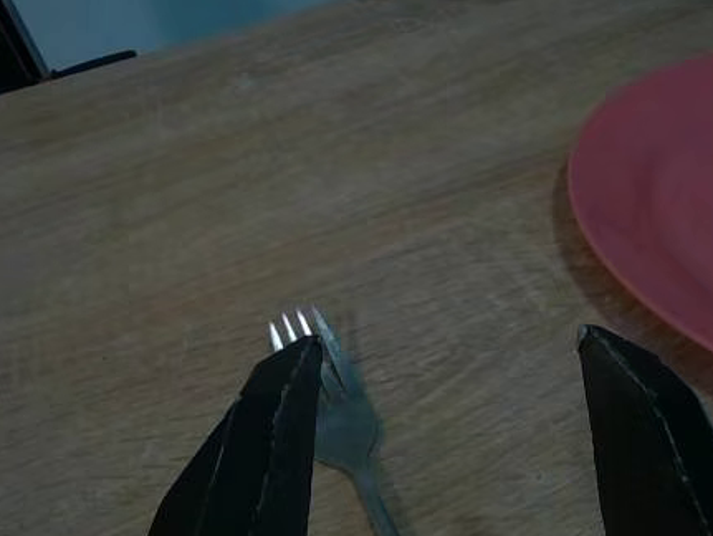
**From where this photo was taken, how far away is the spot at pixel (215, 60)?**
391 millimeters

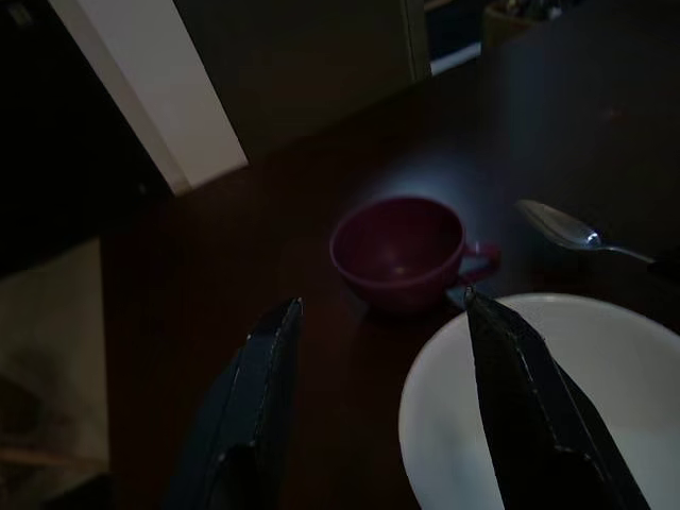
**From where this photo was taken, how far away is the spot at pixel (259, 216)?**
487 millimeters

